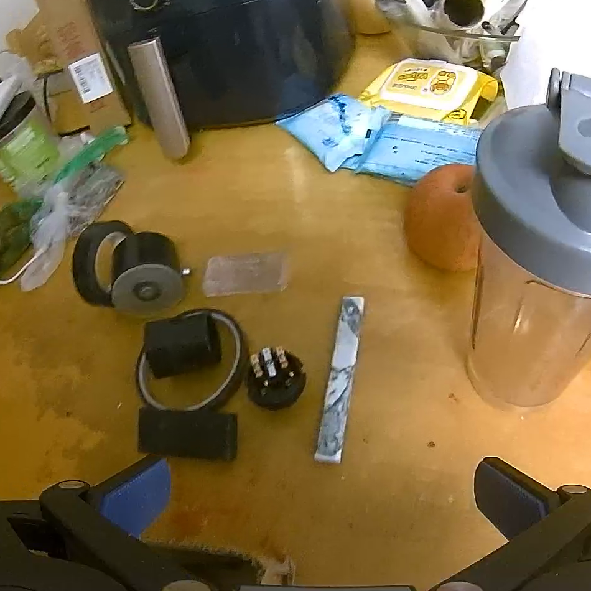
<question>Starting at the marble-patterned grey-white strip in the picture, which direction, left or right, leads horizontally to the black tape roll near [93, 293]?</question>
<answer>left</answer>
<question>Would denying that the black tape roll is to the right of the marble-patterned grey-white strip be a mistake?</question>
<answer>no</answer>
